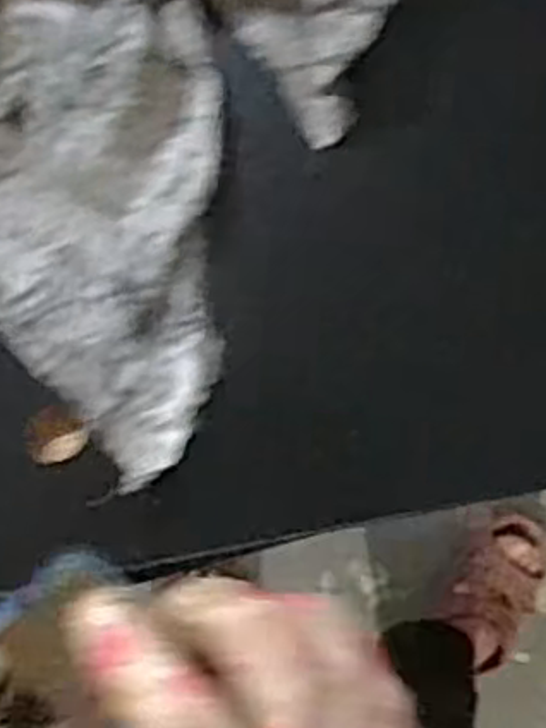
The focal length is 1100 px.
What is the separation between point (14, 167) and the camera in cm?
30.8

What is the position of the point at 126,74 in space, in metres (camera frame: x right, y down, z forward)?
(-0.040, -0.080, 0.293)

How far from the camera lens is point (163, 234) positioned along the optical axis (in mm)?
301

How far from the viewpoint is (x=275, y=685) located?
10.73 inches

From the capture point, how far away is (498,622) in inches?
47.96

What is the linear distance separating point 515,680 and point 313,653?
106.0cm

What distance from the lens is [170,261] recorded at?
0.301 m

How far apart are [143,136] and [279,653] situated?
14.4cm

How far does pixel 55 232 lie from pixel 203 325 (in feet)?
0.172

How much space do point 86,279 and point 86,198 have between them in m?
0.025

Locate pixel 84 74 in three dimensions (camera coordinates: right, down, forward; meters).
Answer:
(-0.052, -0.080, 0.293)

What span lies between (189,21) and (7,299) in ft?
0.312

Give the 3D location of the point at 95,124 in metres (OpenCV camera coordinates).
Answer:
(-0.050, -0.068, 0.302)

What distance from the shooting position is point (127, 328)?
302 millimetres

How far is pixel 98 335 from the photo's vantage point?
0.990 ft

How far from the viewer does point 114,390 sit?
0.305 m

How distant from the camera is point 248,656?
275 millimetres
